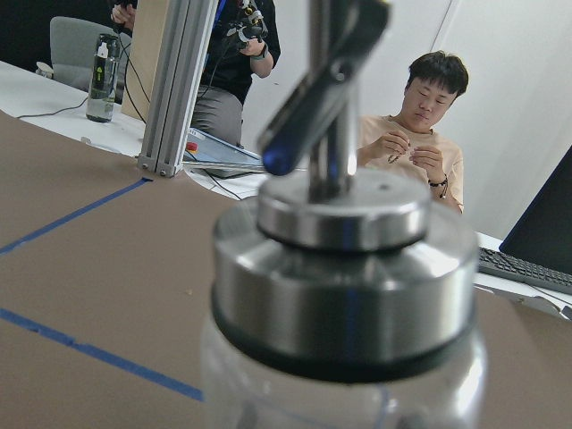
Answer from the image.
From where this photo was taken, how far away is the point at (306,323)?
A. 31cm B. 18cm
B
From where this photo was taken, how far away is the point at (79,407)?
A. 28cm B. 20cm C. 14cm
A
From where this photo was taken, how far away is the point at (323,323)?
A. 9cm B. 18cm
B
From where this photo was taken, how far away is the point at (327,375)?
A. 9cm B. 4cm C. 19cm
C
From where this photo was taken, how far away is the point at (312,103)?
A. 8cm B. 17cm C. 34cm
B
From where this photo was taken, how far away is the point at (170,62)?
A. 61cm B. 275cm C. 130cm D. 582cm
A
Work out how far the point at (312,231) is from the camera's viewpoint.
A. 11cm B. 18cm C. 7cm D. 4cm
B
